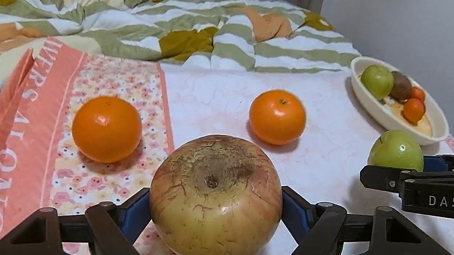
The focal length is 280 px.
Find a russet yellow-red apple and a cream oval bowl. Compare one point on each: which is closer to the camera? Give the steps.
Russet yellow-red apple: at (215, 199), depth: about 11.7 cm
Cream oval bowl: at (435, 109), depth: about 37.1 cm
Comparison: 11.7 < 37.1
Answer: russet yellow-red apple
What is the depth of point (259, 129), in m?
0.26
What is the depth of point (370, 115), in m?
0.35
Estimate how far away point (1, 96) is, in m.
0.21
